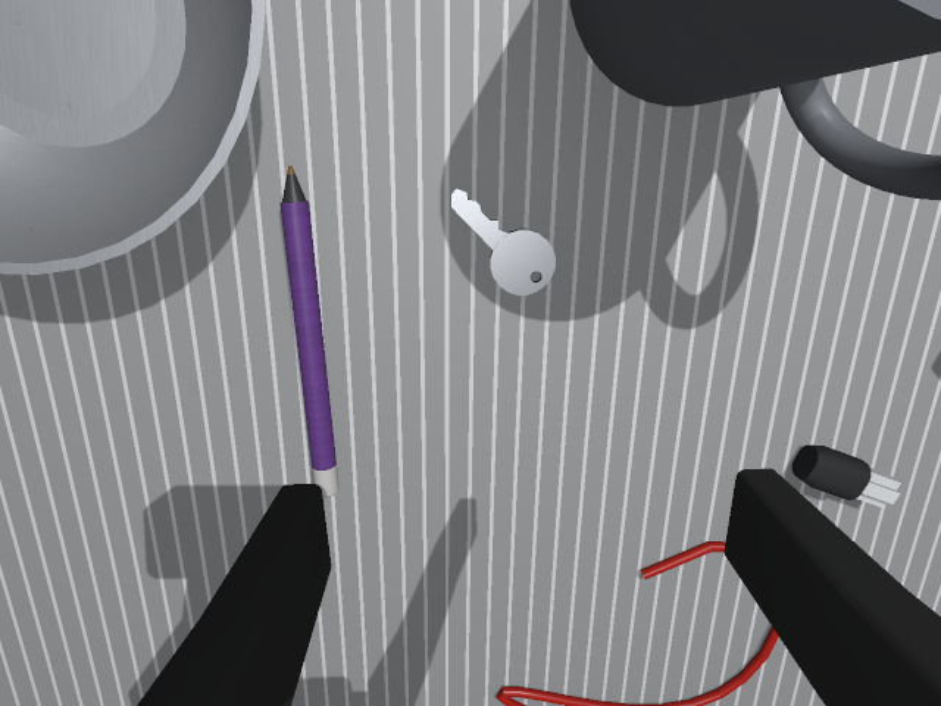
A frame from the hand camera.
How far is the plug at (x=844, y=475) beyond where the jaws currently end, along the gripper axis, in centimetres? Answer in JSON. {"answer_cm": 10.5}
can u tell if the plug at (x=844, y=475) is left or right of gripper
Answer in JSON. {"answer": "right"}
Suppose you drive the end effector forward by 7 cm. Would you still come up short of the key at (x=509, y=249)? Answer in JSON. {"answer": true}
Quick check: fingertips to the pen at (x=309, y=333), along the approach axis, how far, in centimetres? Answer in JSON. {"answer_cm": 11.0}
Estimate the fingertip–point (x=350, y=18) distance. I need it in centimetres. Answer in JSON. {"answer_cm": 15.6}
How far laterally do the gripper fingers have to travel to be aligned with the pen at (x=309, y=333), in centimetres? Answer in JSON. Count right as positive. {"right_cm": -5.9}
